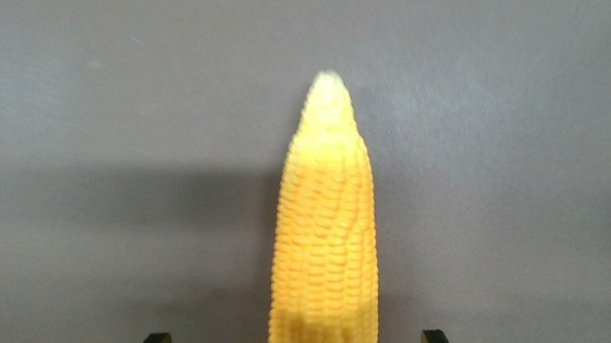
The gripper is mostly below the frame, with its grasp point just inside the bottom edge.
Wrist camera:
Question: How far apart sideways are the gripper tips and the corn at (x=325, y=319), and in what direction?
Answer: 0.010 m right

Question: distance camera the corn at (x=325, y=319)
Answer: about 0.173 m

